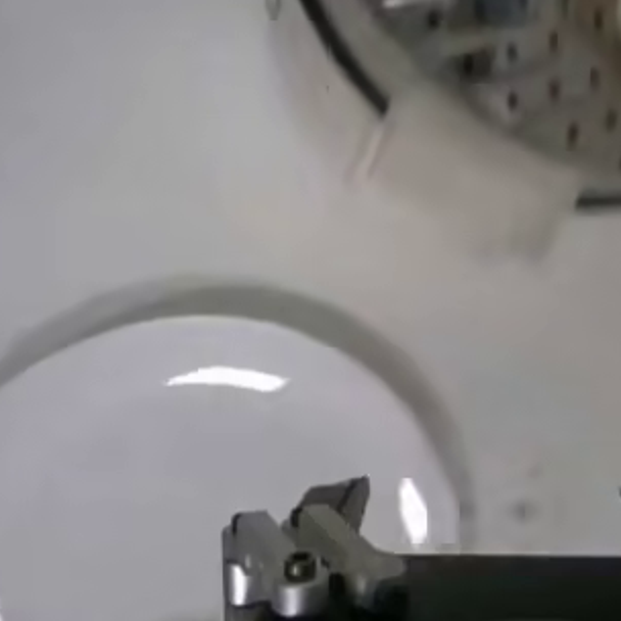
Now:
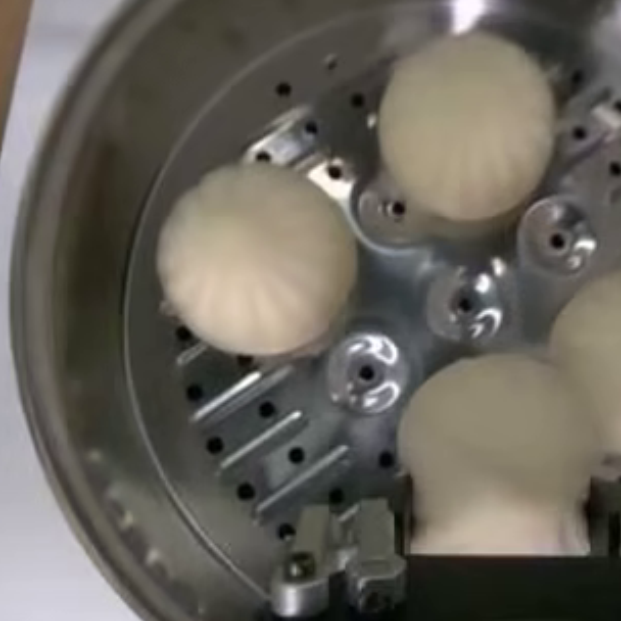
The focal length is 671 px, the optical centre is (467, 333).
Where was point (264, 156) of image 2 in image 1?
out of view
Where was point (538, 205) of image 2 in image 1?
out of view
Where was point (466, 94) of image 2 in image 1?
out of view
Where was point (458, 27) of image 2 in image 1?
out of view
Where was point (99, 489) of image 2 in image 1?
out of view
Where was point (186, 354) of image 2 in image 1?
out of view
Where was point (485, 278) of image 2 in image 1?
out of view
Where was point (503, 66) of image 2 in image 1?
out of view
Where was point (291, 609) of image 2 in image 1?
on the gripper
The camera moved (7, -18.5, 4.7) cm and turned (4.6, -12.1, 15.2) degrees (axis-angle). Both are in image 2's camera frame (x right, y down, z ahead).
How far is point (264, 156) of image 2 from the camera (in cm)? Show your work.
Match in image 1: out of view, so can't triangulate
Depth by eye ≈ 29.3 cm
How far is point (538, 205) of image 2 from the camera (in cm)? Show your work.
Match in image 1: out of view, so can't triangulate
Depth by eye ≈ 29.8 cm
